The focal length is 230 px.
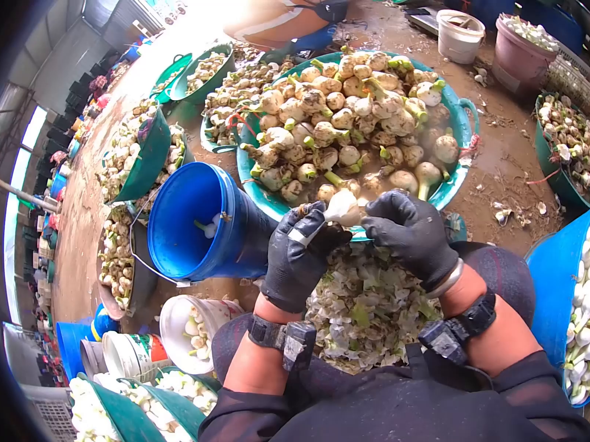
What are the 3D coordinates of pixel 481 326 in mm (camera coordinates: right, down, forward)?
(195, 117, 161)

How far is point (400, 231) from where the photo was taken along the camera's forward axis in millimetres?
217

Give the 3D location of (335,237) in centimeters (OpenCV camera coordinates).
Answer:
(5.3, 2.2, 29.4)

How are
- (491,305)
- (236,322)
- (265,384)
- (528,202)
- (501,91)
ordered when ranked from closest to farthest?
1. (491,305)
2. (265,384)
3. (236,322)
4. (528,202)
5. (501,91)

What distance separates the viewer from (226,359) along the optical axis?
12.27 inches

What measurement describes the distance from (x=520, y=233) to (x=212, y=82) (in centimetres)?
184.9

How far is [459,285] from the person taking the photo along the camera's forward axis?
183 millimetres

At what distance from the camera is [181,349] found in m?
0.647

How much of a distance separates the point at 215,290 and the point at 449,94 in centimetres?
105.8

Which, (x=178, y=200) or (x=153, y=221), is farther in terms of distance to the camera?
(x=178, y=200)

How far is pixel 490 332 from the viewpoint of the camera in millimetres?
154

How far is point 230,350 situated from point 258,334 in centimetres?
11.0

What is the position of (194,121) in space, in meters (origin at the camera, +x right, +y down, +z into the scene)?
(-0.728, -0.689, 1.381)

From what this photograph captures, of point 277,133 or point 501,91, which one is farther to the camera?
point 501,91

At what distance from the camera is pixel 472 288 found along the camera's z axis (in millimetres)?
178

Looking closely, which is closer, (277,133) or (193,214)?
(277,133)

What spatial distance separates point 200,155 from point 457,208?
1.281 m

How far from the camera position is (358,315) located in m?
0.503

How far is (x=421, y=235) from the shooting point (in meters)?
0.203

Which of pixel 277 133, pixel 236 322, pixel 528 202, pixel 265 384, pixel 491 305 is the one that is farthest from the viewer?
pixel 528 202

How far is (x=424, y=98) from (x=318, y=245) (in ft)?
1.318

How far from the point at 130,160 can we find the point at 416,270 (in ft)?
3.290

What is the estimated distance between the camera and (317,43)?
0.887m
